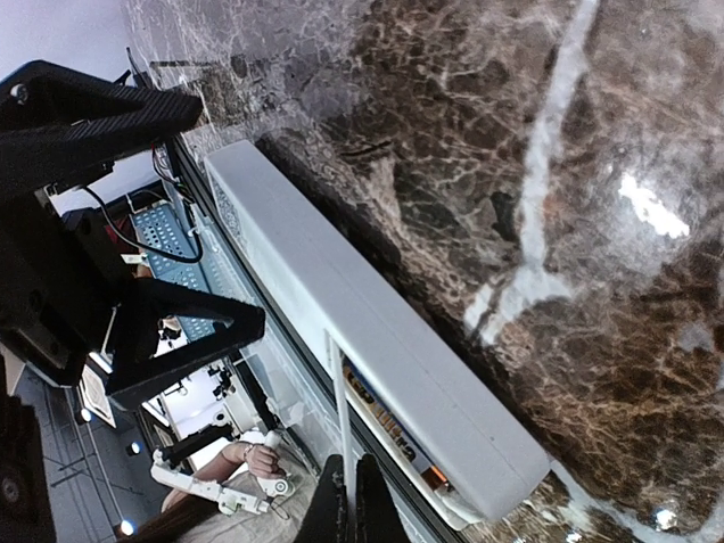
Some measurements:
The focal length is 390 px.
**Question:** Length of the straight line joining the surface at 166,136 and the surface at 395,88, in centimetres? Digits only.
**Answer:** 5.7

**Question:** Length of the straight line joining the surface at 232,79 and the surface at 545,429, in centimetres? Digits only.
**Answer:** 15.5

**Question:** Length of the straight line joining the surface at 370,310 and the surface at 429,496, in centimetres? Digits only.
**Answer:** 5.3

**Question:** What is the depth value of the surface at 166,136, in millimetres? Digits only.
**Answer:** 84

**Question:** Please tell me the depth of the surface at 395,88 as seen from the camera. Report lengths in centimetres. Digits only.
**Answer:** 6.7

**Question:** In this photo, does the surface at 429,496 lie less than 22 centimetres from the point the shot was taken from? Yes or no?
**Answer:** Yes

